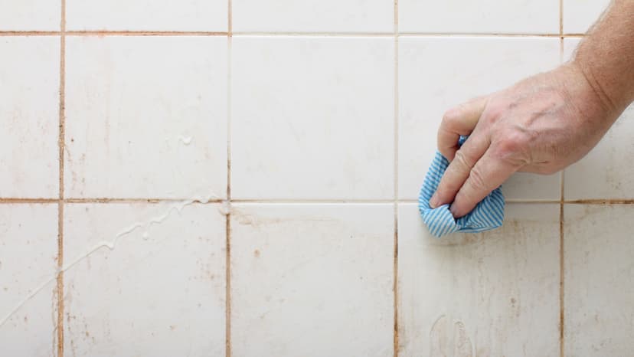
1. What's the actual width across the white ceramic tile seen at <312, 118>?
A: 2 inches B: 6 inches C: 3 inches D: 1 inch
B: 6 inches
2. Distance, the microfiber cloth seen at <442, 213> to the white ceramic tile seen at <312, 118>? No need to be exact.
6 inches.
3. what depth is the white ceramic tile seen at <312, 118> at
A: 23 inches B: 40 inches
A: 23 inches
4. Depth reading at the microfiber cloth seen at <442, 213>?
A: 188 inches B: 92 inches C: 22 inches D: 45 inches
C: 22 inches
